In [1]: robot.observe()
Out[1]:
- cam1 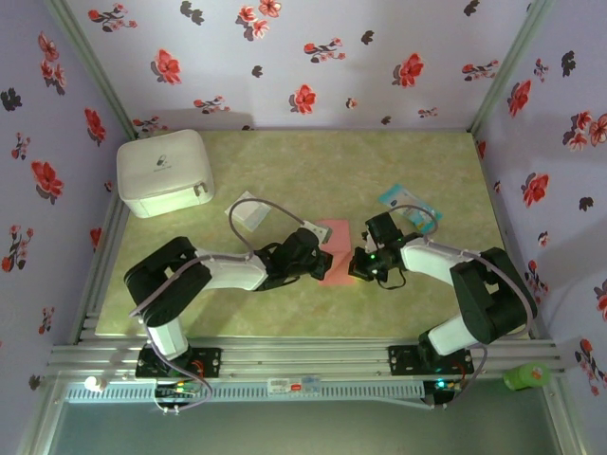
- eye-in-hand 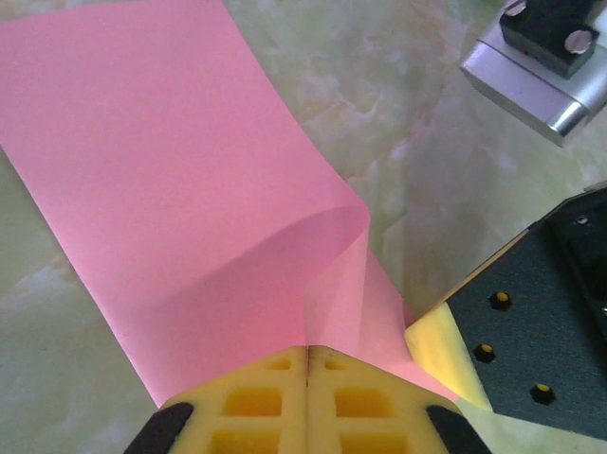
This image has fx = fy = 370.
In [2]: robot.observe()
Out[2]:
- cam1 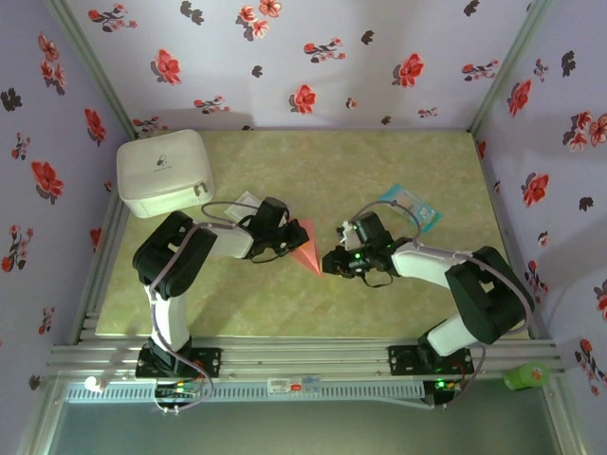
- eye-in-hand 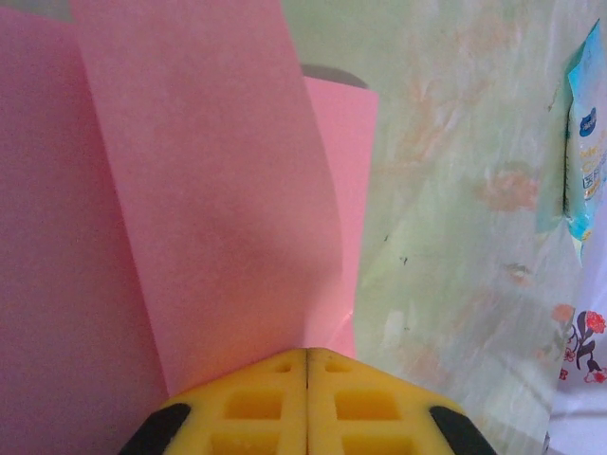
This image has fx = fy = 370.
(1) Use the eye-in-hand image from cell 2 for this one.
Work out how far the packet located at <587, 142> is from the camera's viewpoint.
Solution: 269 mm
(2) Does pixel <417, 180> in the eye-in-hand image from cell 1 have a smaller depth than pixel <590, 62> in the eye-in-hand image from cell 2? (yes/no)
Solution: yes
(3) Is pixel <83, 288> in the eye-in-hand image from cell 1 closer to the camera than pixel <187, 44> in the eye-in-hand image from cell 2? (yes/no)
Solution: no
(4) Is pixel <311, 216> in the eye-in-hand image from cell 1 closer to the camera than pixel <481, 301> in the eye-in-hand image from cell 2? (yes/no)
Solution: yes
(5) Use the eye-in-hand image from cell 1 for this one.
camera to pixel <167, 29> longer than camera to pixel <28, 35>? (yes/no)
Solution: yes
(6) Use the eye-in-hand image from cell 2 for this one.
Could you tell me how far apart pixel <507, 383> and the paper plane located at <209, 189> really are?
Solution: 306 mm
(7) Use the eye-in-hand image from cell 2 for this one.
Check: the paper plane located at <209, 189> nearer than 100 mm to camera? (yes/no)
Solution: yes
